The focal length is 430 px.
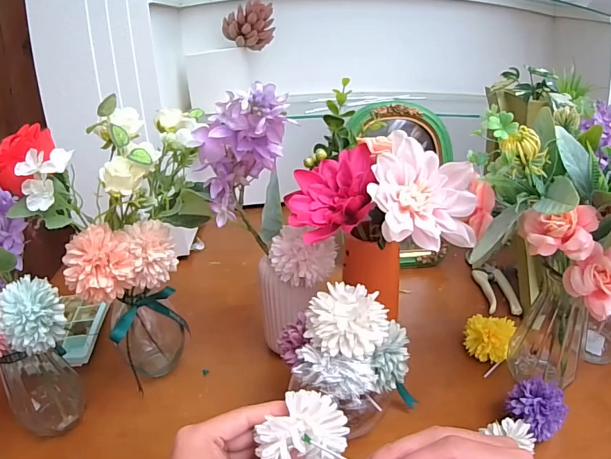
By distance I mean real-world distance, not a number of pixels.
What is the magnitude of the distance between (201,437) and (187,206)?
20.7cm

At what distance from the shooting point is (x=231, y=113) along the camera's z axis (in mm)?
328

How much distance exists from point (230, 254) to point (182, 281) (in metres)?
0.088

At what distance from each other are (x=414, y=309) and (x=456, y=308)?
0.058 m

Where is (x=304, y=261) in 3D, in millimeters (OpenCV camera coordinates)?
(-1, 30, 393)

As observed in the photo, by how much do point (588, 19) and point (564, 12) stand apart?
0.178 ft

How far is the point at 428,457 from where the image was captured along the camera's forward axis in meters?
0.177

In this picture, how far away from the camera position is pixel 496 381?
40.8 cm

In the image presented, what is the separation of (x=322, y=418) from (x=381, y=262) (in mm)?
180

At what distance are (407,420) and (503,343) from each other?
0.139 m

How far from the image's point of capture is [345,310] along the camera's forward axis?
0.317 metres

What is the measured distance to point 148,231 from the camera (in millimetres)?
364

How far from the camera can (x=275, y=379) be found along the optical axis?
0.440 metres

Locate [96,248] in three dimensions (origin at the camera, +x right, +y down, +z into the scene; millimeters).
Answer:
(-172, 12, 322)

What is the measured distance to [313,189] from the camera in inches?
15.03

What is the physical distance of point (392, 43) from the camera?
2.227 ft

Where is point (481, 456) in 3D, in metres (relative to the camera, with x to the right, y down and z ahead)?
(0.088, 0.108, 0.173)

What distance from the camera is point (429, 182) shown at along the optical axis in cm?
34.3
